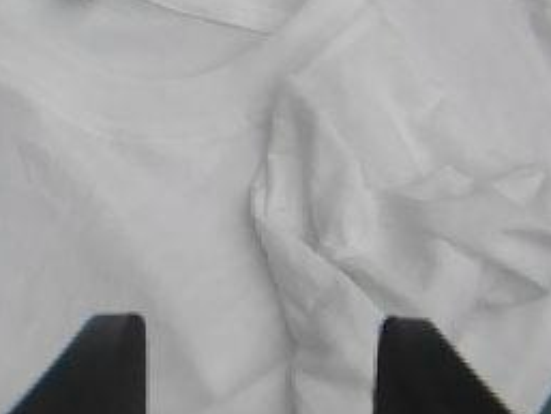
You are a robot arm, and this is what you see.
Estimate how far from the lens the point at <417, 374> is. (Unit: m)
Around 0.105 m.

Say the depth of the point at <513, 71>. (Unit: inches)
About 15.1 in.

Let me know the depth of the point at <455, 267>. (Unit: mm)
The point at <455, 267> sits about 352 mm away.

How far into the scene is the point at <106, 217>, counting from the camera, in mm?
I'd estimate 369 mm.

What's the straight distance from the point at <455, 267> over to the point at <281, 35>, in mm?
Best guess: 104 mm.

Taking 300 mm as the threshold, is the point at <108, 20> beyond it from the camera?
Yep.

